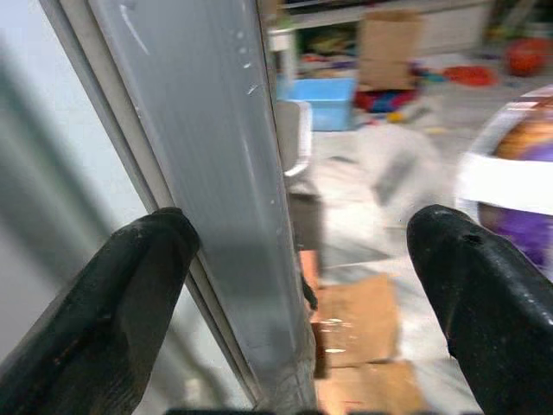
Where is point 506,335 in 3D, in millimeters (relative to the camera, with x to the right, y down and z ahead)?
(40, 23, 62)

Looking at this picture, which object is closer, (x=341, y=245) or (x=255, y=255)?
(x=255, y=255)

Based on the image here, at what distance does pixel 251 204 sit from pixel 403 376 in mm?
894

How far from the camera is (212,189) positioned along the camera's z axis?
89mm

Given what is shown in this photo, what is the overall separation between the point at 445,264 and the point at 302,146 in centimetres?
79.1

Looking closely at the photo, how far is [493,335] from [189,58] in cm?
7.9

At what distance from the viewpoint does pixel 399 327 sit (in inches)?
35.99

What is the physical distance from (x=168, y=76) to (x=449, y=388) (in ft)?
3.13

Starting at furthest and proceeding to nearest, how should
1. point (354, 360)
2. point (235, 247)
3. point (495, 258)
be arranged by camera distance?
point (354, 360), point (235, 247), point (495, 258)

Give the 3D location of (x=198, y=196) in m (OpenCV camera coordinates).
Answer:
(-0.021, -0.002, 0.091)

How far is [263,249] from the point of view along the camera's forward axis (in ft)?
0.34

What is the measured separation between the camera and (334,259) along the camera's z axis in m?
1.10

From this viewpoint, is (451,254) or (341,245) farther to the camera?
(341,245)

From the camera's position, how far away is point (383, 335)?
88.9 centimetres

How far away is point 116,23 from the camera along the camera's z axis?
0.07 m

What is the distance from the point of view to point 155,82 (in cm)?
7.3

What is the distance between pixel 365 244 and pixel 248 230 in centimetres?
107.8

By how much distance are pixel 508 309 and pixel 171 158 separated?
0.250ft

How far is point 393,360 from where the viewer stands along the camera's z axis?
2.818 feet

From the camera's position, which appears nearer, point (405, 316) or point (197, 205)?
point (197, 205)

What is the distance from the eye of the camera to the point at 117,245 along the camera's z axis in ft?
0.24

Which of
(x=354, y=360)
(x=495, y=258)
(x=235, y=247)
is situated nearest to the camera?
(x=495, y=258)

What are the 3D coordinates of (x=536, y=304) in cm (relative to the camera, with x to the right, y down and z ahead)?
(4.3, 1.7, 5.9)
